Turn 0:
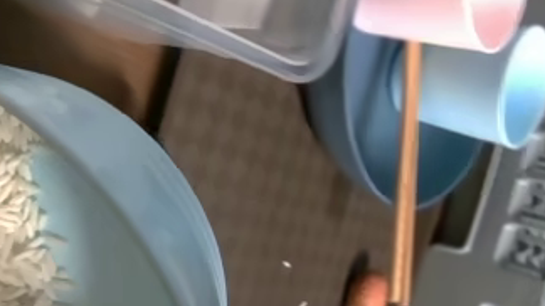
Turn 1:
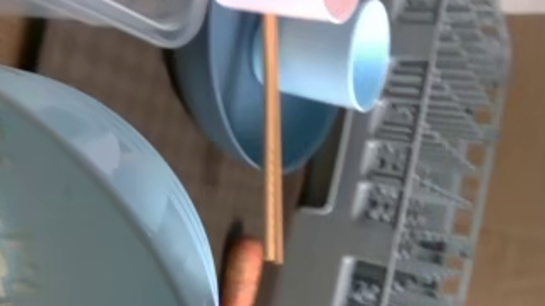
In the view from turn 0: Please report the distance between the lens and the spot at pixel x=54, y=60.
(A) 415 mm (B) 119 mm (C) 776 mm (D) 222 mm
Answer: (D) 222 mm
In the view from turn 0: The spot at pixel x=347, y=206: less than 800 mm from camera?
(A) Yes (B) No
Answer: (A) Yes
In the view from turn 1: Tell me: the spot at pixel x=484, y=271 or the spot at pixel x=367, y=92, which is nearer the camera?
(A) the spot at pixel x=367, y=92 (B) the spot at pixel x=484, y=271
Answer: (A) the spot at pixel x=367, y=92
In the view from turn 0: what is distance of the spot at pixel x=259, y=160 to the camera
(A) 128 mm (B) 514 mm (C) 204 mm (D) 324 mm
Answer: (D) 324 mm
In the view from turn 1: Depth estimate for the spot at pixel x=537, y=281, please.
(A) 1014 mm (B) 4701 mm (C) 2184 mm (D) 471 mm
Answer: (A) 1014 mm
